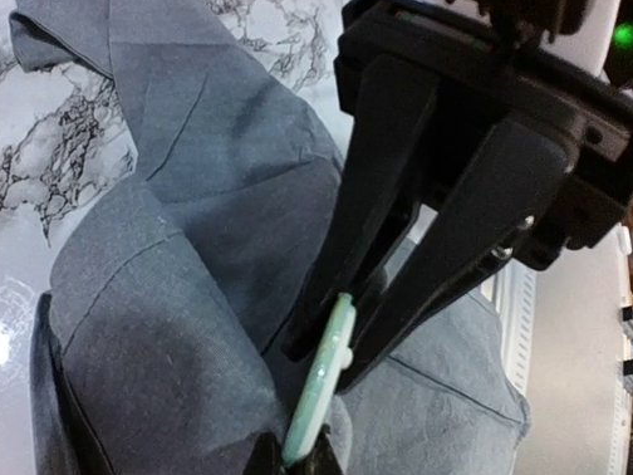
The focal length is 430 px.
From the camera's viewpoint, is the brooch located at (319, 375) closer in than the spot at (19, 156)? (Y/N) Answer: Y
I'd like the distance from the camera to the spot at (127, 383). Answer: That's 4.0 inches.
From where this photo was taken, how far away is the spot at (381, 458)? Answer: Depth: 9.9 inches.
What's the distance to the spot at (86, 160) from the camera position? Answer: The camera is 8.3 inches from the spot at (86, 160).
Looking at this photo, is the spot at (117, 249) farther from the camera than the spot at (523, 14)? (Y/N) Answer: Y
